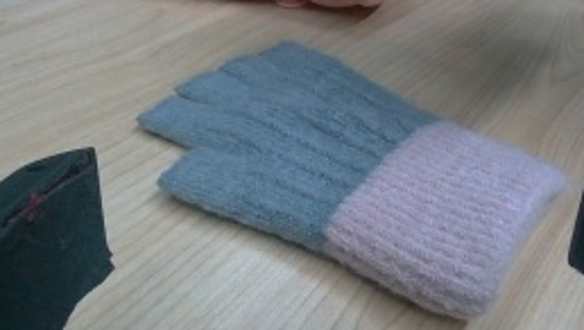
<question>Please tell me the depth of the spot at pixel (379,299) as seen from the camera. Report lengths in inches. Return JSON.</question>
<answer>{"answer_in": 5.9}</answer>
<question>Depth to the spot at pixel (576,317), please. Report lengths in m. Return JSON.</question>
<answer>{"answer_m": 0.147}</answer>
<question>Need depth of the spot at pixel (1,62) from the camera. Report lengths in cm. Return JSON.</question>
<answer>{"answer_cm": 25.8}</answer>
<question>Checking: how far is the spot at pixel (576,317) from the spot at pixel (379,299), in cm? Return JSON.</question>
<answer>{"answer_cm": 5.9}</answer>
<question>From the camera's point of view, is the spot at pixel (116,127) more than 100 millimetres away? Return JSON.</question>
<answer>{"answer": true}</answer>
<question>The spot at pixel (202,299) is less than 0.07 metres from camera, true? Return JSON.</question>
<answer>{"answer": false}</answer>
